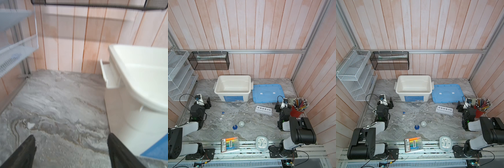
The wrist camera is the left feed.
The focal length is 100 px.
- Estimate how much forward motion is left before the fingertips draw level with the white plastic tub at pixel x=130, y=114. Tell me briefly.
- 55 mm or so.
- distance left right from fingers to the white plastic tub at pixel x=130, y=114? Tell me briefly.
- Best guess: 96 mm to the right.
